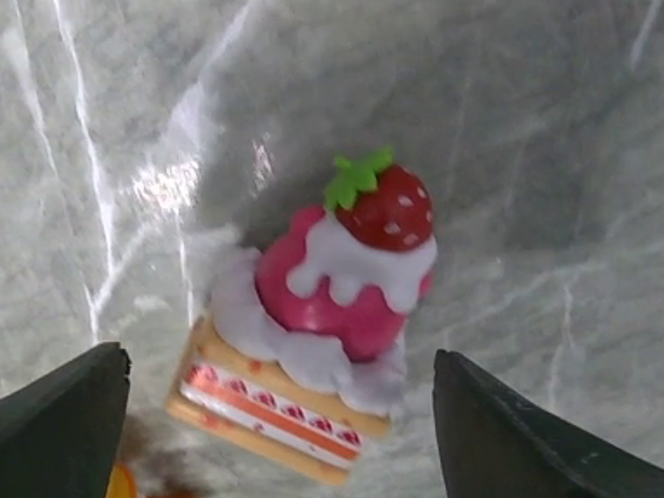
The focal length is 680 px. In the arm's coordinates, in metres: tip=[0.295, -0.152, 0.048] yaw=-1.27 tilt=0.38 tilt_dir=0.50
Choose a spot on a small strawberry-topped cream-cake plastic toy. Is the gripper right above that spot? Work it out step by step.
Small strawberry-topped cream-cake plastic toy: pixel (292, 372)
Going straight down, the gripper lands at: (279, 362)
Gap right in the image ~ 0.003 m
Gap up in the image ~ -0.002 m
Image right, in the arm's axes = (cos(yaw), sin(yaw)) = (cos(-1.27), sin(-1.27)) = (0.296, -0.955)
Image up, in the arm's axes = (-sin(yaw), cos(yaw)) = (0.955, 0.296)
Move = gap right * image right + gap up * image up = 0.003 * (0.296, -0.955) + (-0.002) * (0.955, 0.296) = (-0.001, -0.003) m
New position = tip + move = (0.295, -0.152) + (-0.001, -0.003) = (0.294, -0.155) m
Distance to move = sqrt((-0.001)**2 + (-0.003)**2) = 0.003 m
Lined up (within 0.02 m)? 0.003 < 0.02, so yes
